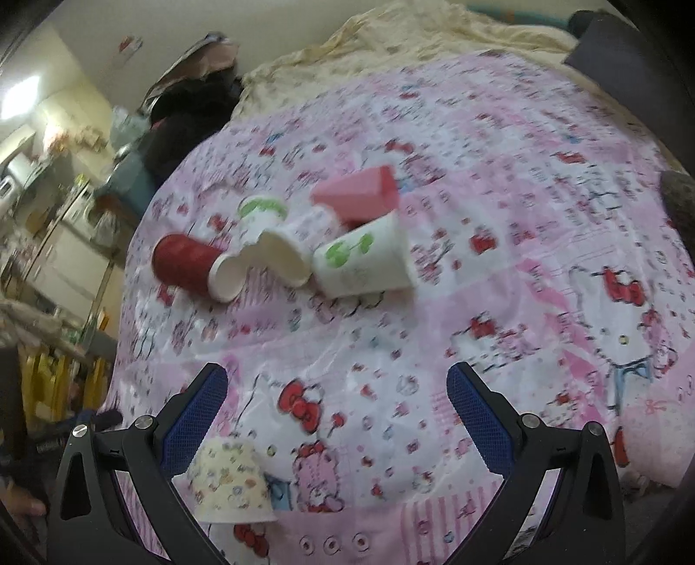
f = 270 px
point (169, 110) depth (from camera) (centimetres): 79.9
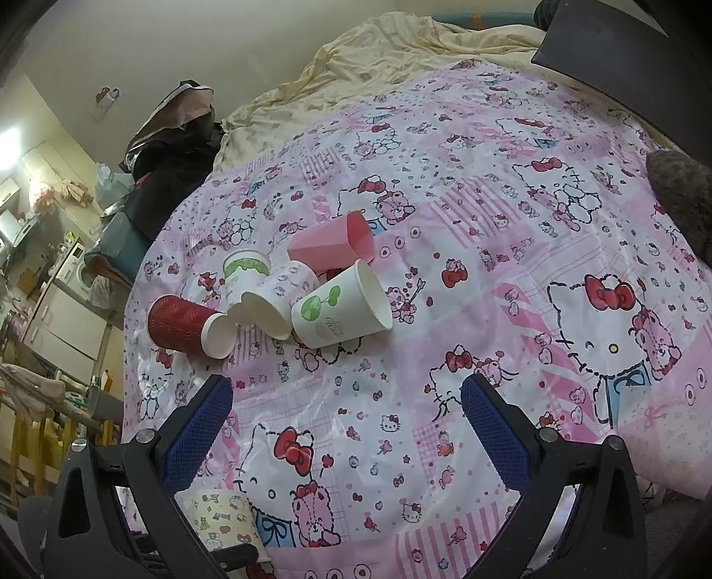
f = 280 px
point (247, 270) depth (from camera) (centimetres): 33.6
